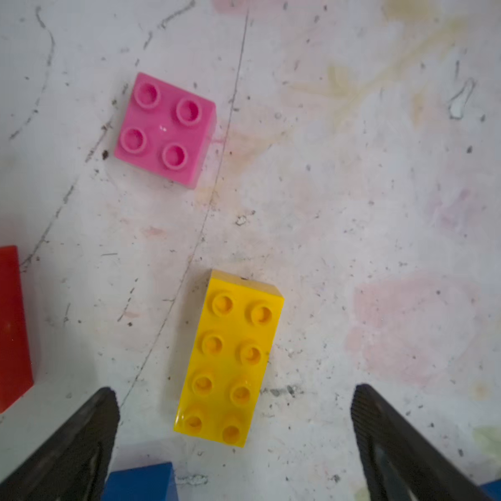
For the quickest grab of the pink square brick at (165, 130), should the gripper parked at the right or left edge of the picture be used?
left
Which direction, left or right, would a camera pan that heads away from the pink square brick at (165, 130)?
right
